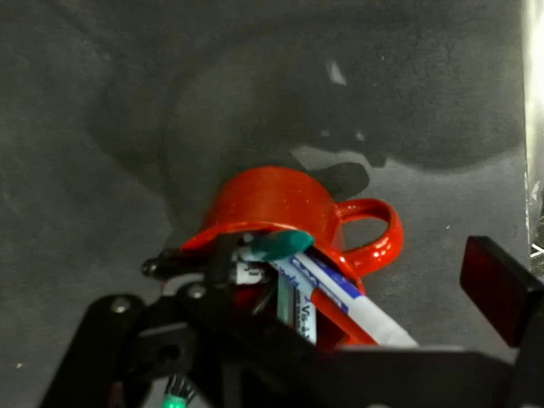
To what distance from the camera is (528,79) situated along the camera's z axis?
216mm

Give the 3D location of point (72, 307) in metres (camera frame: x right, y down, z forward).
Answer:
(-0.145, 0.075, 0.302)

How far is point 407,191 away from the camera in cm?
24.5

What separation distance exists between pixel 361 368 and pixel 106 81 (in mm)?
209

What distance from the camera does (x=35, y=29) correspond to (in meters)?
0.221

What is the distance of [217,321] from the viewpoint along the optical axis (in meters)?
0.099

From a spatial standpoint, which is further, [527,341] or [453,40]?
[453,40]

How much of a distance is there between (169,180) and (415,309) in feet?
0.598

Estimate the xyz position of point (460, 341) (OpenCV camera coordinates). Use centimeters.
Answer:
(13.1, 9.5, 28.8)

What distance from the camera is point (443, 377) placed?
8.6 cm

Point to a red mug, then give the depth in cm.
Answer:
(268, 198), 19.2 cm

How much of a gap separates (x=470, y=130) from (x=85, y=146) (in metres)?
0.221

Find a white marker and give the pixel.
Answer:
(382,323)

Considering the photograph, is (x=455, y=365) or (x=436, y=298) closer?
(x=455, y=365)

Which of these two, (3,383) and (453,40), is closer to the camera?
(453,40)

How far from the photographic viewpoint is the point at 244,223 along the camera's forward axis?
16.7cm

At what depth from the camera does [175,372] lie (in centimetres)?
11.6

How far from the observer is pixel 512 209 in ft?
0.807

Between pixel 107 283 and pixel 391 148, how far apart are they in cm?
20.9
